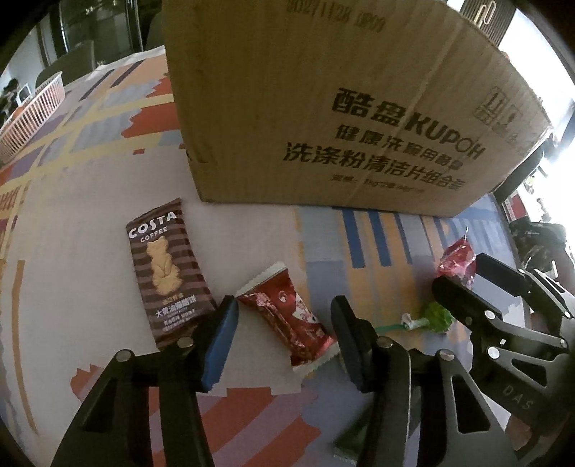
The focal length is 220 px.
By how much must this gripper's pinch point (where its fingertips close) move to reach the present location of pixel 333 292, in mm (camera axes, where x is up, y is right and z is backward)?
(4, 32, -8)

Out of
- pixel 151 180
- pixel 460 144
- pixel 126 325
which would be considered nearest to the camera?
pixel 460 144

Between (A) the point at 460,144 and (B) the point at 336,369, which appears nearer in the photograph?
(A) the point at 460,144

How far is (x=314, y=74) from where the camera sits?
0.06 m

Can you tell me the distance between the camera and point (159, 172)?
157 millimetres

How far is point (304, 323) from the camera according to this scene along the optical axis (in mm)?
110

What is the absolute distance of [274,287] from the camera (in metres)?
0.12

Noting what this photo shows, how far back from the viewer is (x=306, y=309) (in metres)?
0.12

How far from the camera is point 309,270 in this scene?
0.14 meters

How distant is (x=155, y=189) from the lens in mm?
151

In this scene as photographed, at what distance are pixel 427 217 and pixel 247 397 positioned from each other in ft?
0.68

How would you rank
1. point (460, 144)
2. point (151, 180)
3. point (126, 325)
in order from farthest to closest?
point (151, 180) → point (126, 325) → point (460, 144)

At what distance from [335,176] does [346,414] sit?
15.0 cm

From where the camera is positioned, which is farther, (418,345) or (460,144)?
(418,345)

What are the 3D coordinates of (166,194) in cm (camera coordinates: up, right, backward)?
(3.8, -9.1, -15.0)

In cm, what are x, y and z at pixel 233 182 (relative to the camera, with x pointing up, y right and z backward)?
(3.7, -3.1, -12.6)

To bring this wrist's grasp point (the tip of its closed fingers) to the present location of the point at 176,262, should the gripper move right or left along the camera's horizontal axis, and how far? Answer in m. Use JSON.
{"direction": "left", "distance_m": 0.066}

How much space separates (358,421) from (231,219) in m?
0.16

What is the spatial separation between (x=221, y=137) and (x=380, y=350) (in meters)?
0.11

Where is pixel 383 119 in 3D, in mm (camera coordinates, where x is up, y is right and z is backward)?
(57, 45, -81)

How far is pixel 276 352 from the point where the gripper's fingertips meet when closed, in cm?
3.1

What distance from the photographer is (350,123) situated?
86 mm

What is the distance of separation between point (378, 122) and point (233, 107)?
0.06 meters

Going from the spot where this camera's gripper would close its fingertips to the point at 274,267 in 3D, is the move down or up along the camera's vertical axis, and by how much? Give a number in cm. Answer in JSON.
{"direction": "up", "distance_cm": 2.1}

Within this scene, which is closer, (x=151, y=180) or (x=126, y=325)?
(x=126, y=325)

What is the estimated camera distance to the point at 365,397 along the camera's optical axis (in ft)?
0.37

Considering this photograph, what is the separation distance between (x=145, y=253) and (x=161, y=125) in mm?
147
